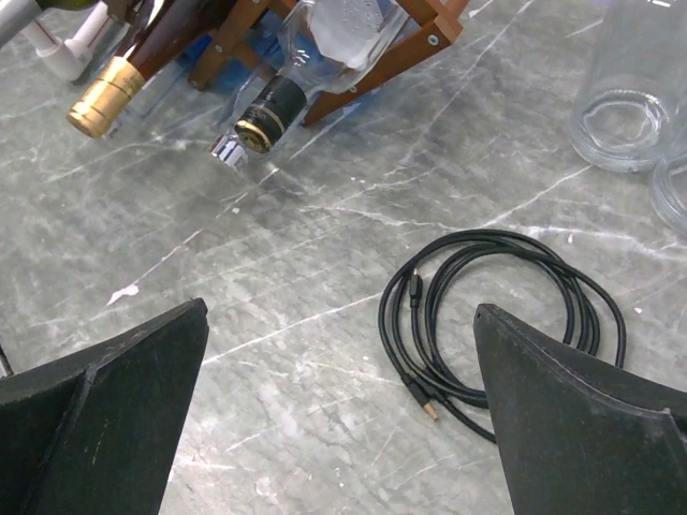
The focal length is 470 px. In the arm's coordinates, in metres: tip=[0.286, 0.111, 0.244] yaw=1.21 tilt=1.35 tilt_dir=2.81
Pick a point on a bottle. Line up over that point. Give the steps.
Bottle: at (175, 21)
Where the gripper would land: (399, 421)
Gap right in the picture ≈ -0.159 m
Gap up in the picture ≈ 0.295 m
Picture right, in the arm's axes = (cos(yaw), sin(yaw)) = (cos(1.21), sin(1.21)) = (0.353, 0.936)
Picture up, in the arm's axes = (-sin(yaw), cos(yaw)) = (-0.936, 0.353)
Move = gap right × picture right + gap up × picture up = -0.159 × (0.353, 0.936) + 0.295 × (-0.936, 0.353) = (-0.332, -0.045) m
Target = tip + move = (0.286, 0.111) + (-0.332, -0.045) = (-0.046, 0.066) m
Distance to move = √((-0.332)² + (-0.045)²) = 0.335 m
Already lined up (within 0.02 m)? 0.335 ≥ 0.02, so no
